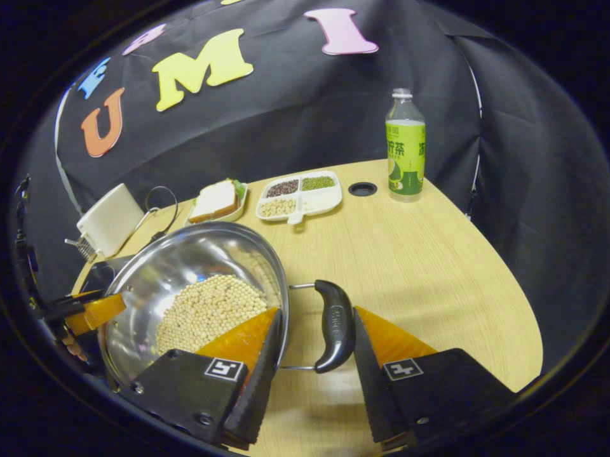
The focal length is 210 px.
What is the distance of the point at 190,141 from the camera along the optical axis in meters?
0.534

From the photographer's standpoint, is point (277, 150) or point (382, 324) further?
point (277, 150)

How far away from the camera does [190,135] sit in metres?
0.522

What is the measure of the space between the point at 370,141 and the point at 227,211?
48.0 cm

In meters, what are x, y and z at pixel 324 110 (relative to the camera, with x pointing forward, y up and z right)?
(0.501, 0.389, 0.052)

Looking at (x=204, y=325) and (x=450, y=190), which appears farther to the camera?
(x=450, y=190)

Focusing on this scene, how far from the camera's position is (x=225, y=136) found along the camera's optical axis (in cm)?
53.8

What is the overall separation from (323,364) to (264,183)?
1.548 feet

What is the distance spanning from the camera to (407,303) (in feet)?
0.575

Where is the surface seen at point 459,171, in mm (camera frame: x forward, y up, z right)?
(570, 245, 565)

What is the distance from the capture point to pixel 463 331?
0.126 m

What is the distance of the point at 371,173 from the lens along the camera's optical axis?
422 mm

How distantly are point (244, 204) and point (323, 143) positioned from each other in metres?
0.328

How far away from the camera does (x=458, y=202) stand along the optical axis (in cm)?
66.1

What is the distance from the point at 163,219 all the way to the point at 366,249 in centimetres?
54.5

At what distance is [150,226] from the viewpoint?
47.5 cm

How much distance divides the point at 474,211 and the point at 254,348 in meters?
0.917

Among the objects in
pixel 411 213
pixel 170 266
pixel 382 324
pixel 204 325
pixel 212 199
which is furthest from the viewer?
pixel 212 199

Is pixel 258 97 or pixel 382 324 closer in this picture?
pixel 382 324

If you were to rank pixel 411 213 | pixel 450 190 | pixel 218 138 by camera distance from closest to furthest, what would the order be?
pixel 411 213, pixel 218 138, pixel 450 190

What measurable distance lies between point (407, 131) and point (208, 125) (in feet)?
1.869

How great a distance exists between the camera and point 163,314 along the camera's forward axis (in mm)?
208

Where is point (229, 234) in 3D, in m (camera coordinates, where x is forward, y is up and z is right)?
(0.223, -0.007, -0.087)
